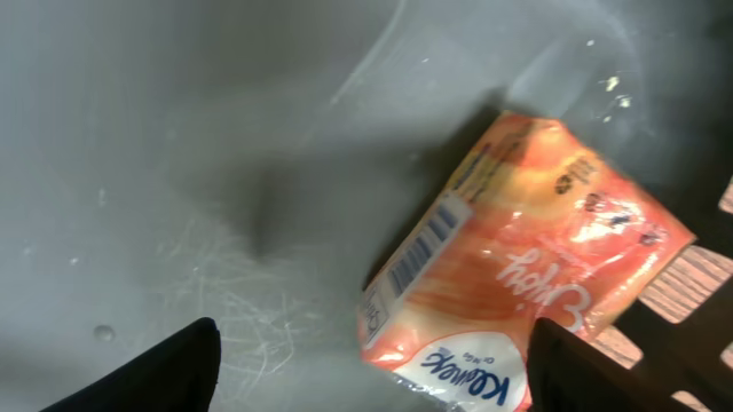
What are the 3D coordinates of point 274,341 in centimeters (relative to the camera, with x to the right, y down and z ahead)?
(-3.5, 5.0, 13.9)

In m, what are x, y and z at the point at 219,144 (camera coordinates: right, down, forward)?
(-0.045, -0.019, 0.114)

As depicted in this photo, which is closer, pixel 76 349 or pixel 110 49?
pixel 110 49

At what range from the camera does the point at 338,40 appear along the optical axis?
0.354ft

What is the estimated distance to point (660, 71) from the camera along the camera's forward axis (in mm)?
120

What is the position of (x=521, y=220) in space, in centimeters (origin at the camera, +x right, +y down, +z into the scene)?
(4.0, 0.3, 9.7)

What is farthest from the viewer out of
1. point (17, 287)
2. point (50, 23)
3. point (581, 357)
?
point (17, 287)

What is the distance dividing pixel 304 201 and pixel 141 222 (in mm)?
53

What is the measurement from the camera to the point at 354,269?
0.131 metres

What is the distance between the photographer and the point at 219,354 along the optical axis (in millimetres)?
97

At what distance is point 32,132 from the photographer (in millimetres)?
108

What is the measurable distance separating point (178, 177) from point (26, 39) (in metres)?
0.052

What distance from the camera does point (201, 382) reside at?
8.6 centimetres

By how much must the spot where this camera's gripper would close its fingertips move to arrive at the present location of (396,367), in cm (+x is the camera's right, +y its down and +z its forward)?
(0.9, 1.2, 1.0)

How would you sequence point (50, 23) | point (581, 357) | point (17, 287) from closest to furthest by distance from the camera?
point (581, 357) → point (50, 23) → point (17, 287)

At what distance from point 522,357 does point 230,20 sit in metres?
0.126

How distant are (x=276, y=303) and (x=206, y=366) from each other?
1.81 inches

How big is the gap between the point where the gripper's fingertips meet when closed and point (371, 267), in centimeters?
3.8

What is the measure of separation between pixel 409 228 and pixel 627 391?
74 mm

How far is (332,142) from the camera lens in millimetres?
118

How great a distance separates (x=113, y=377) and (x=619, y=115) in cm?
15.5

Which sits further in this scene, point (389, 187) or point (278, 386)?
point (278, 386)

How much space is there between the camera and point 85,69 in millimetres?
103

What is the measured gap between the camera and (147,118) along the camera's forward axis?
109 millimetres

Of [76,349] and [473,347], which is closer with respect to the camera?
[473,347]

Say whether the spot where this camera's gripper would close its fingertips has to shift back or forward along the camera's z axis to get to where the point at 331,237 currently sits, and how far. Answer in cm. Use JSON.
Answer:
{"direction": "forward", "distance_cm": 3.1}

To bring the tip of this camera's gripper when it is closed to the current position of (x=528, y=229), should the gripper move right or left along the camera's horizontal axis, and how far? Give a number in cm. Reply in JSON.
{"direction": "right", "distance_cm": 4.3}
